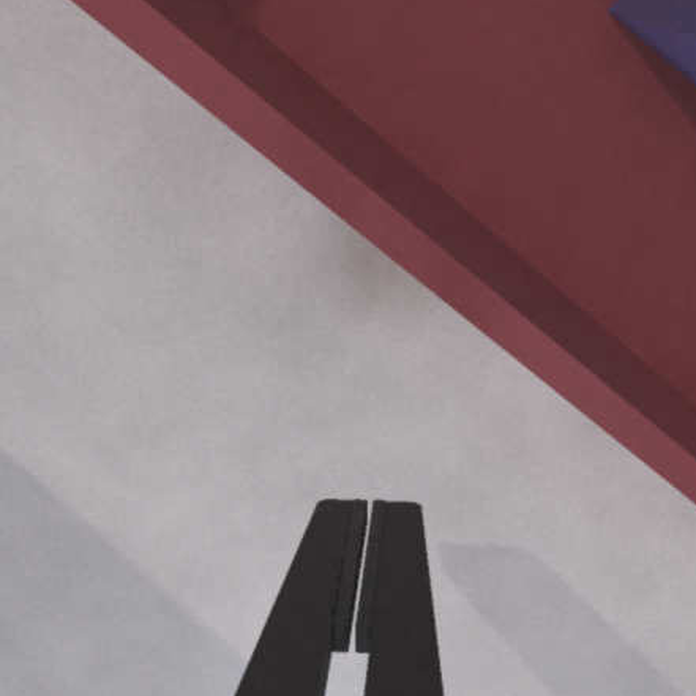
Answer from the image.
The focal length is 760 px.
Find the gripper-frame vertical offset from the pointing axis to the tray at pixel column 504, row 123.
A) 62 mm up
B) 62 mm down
A)
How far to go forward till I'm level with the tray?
14 mm.
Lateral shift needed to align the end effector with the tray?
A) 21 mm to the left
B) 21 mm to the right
B)
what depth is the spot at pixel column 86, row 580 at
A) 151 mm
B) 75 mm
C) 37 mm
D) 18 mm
A)
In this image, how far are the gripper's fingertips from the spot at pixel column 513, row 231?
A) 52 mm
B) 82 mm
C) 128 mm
A)
